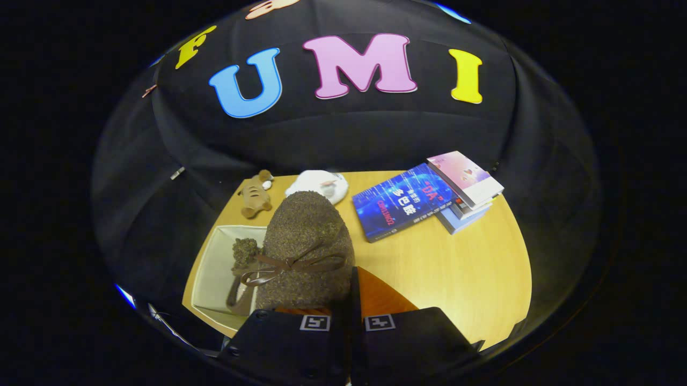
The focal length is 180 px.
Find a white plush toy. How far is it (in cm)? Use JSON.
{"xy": [319, 185], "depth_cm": 51.4}
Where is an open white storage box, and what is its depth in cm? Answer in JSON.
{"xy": [212, 268], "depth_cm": 31.5}
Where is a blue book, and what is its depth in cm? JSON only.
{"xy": [402, 202], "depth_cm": 46.4}
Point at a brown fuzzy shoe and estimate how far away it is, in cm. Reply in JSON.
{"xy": [306, 246], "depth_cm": 12.1}
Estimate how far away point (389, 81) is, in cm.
46.6
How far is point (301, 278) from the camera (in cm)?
10.2
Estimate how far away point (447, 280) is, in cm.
33.9
